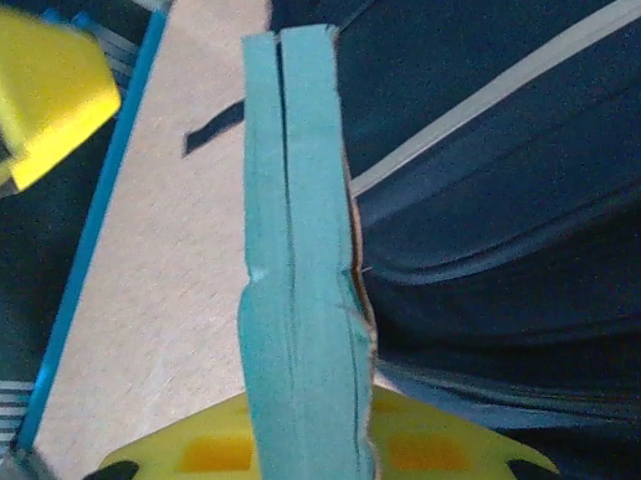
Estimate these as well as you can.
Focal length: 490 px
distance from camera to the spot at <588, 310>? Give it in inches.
That's 6.7 in.
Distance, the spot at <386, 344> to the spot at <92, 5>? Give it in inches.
It's about 29.1 in.
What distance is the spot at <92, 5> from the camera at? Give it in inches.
About 28.1 in.
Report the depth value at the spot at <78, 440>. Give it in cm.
The spot at <78, 440> sits about 55.1 cm away.
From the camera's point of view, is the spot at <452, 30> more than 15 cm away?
Yes.
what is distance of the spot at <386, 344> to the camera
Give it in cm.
Around 22.0 cm.
